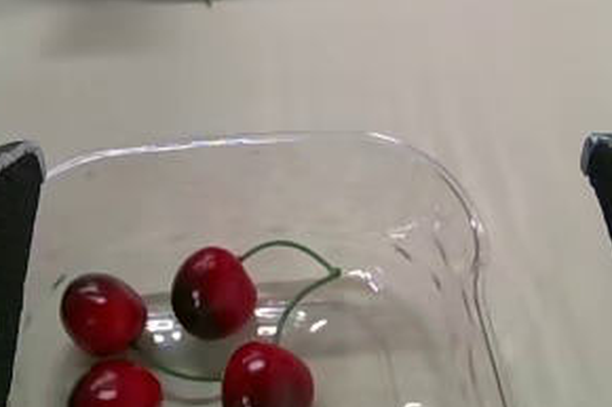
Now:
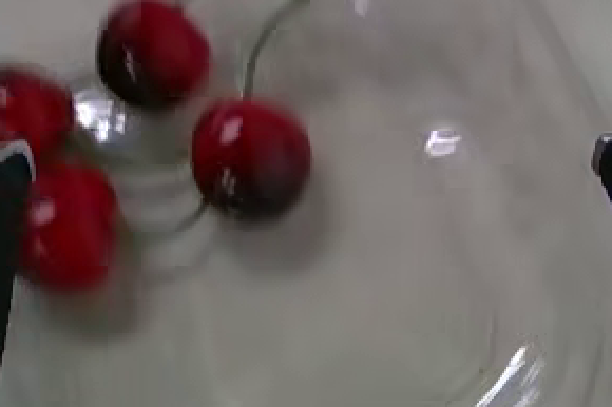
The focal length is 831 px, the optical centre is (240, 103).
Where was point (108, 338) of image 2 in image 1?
out of view
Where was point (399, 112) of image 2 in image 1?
[388, 382]
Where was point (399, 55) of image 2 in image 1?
[396, 338]
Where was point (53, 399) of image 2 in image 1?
out of view
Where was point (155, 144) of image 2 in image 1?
[199, 364]
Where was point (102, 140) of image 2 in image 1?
[161, 352]
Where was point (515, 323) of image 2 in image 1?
out of view
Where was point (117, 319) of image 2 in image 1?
out of view
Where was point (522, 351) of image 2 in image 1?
out of view
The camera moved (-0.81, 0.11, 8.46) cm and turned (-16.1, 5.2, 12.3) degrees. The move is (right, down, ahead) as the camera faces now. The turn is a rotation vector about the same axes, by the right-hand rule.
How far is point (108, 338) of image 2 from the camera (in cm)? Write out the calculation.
Same point in image 1: out of view, so can't triangulate
Depth by eye ≈ 21.0 cm
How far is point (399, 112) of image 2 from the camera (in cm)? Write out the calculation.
Same point in image 1: (388, 382)
Lens distortion: small
Without the rotation = (388, 382) rotated by (16.1, -5.2, -12.3) degrees = (335, 111)
Disparity in x = 335 - 399 = -64 px
Pixels from centre = 335 - 240 = 95 px
Depth = (focal length · move right - pixels from centre · move ahead) / disparity = (831 · (-0.81) - 95 · 8.46) / (-64) = (-673.11 - 803.7) / (-64) = -1476.81 / (-64) = 23.1 cm
